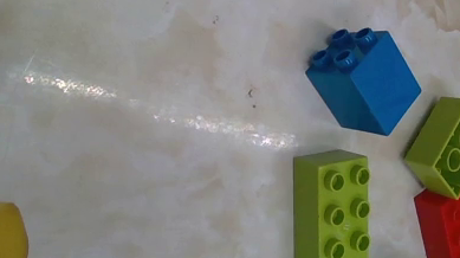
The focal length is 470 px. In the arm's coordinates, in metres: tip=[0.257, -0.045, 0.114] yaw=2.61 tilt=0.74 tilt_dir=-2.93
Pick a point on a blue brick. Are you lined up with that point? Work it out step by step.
Blue brick: pixel (363, 79)
Spot straight below the gripper: (108, 153)
Error right in the image ≈ 0.102 m
Error up in the image ≈ 0.028 m
Image right, in the arm's axes = (cos(yaw), sin(yaw)) = (cos(2.61), sin(2.61)) = (-0.862, 0.507)
Image up, in the arm's axes = (-sin(yaw), cos(yaw)) = (-0.507, -0.862)
Move = error right × image right + error up × image up = 0.102 × (-0.862, 0.507) + 0.028 × (-0.507, -0.862) = (-0.102, 0.028) m
Goal = tip + move = (0.257, -0.045) + (-0.102, 0.028) = (0.155, -0.017) m
Length of the move = √((-0.102)² + 0.028²) = 0.106 m
Lined up (within 0.02 m)? 0.106 ≥ 0.02, so no
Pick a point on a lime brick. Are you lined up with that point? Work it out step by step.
Lime brick: pixel (332, 207)
Spot straight below the gripper: (108, 153)
Error right in the image ≈ 0.096 m
Error up in the image ≈ -0.031 m
Image right, in the arm's axes = (cos(yaw), sin(yaw)) = (cos(2.61), sin(2.61)) = (-0.862, 0.507)
Image up, in the arm's axes = (-sin(yaw), cos(yaw)) = (-0.507, -0.862)
Move = error right × image right + error up × image up = 0.096 × (-0.862, 0.507) + (-0.031) × (-0.507, -0.862) = (-0.067, 0.075) m
Goal = tip + move = (0.257, -0.045) + (-0.067, 0.075) = (0.190, 0.030) m
Length of the move = √((-0.067)² + 0.075²) = 0.101 m
Lined up (within 0.02 m)? 0.101 ≥ 0.02, so no
